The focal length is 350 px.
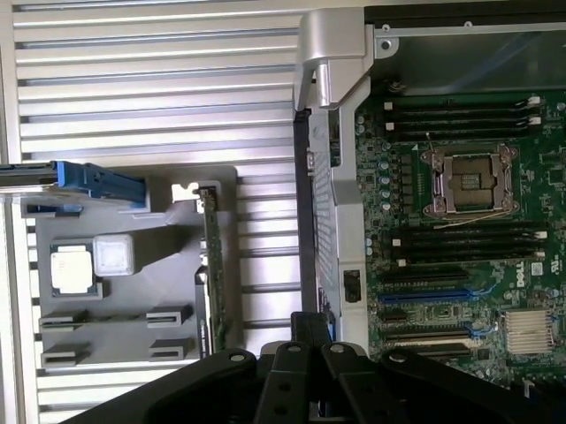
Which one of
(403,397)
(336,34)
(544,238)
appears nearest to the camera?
(403,397)

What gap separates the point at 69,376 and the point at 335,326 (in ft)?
1.078

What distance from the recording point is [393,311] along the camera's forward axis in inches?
14.23

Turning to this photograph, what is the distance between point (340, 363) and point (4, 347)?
43.5cm

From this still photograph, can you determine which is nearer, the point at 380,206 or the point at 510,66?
the point at 510,66

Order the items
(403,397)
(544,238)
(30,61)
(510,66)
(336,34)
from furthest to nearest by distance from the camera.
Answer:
(30,61)
(544,238)
(510,66)
(336,34)
(403,397)

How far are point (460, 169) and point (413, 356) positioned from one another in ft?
0.983

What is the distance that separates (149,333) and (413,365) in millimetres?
336

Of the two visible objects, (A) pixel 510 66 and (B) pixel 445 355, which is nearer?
(A) pixel 510 66

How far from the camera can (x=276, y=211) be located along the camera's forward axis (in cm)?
37.9

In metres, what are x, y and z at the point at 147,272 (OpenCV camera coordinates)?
(-0.146, 0.061, 0.373)

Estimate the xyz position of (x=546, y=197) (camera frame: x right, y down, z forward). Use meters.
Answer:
(0.275, -0.019, 0.361)

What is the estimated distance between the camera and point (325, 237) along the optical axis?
10.35 inches

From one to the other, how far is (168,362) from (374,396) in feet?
1.145

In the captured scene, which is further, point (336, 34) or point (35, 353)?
point (35, 353)

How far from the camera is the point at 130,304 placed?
374mm

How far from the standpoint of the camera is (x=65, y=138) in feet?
1.239

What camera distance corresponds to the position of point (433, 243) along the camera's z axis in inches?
14.04

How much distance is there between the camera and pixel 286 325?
382mm

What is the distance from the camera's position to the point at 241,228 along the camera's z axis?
380mm

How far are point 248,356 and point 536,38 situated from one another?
10.66 inches

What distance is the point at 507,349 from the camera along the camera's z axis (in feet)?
1.185

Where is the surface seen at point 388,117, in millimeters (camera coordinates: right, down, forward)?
(106, -99, 351)
